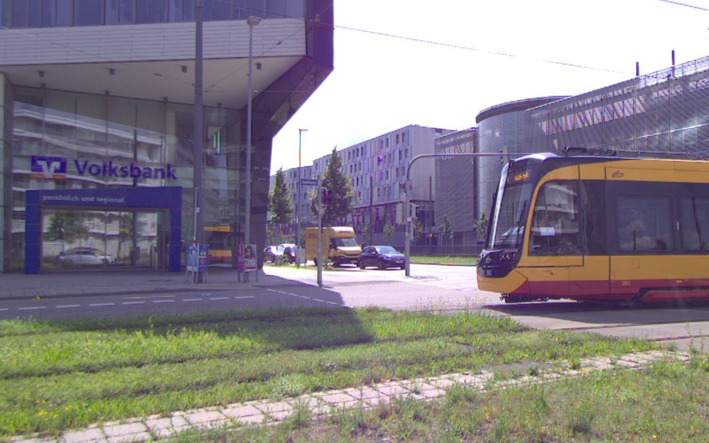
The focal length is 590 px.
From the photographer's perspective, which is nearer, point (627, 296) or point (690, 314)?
point (690, 314)

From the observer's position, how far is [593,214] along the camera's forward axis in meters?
12.7

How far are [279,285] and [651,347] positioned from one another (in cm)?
1210

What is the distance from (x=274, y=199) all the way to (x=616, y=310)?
109 ft

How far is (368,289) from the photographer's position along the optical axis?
17.2m

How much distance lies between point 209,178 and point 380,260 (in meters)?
11.1

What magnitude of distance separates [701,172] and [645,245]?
2.29 meters

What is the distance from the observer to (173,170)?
31143mm

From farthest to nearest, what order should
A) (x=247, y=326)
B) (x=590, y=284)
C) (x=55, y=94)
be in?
(x=55, y=94)
(x=590, y=284)
(x=247, y=326)

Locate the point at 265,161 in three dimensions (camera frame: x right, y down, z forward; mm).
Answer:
(-4417, -2879, 29978)

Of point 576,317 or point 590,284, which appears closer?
point 576,317

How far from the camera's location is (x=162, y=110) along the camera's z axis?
3099 centimetres

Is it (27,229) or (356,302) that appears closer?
(356,302)

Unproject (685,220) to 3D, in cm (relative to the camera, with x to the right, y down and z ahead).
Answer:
(759, -3, 1320)

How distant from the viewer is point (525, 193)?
13.9m

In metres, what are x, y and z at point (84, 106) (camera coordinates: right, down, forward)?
(-13.09, -5.35, 29.61)

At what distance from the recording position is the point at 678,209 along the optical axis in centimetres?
1315

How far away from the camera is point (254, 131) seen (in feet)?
97.3

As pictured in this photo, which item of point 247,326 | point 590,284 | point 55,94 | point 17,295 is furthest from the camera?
point 55,94

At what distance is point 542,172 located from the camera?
12.9 m

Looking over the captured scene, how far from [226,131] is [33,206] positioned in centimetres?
1229

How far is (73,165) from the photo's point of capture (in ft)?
95.4

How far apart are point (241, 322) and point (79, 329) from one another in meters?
2.46
